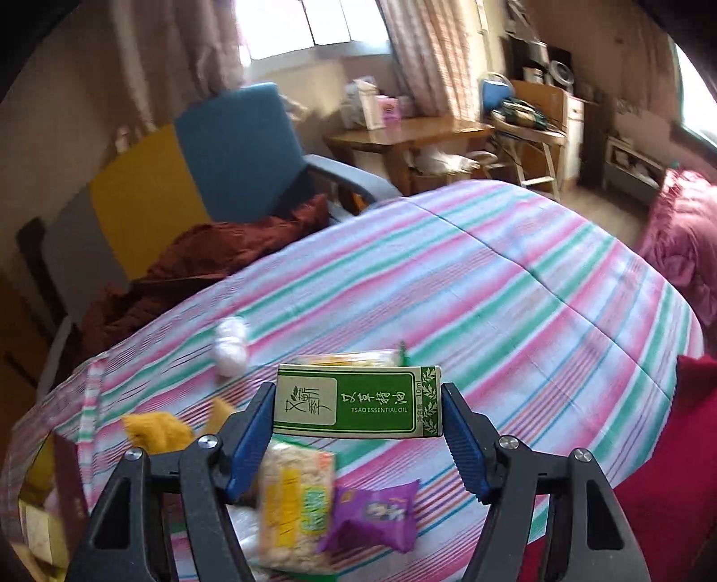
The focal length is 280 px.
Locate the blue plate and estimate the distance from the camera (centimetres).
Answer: I can't find the blue plate in this picture.
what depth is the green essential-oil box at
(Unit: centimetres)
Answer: About 10.7cm.
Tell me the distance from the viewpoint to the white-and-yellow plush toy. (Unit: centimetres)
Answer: I can't tell, because I don't see any white-and-yellow plush toy.
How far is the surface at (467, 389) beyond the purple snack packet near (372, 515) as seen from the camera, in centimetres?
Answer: My estimate is 8.3cm.
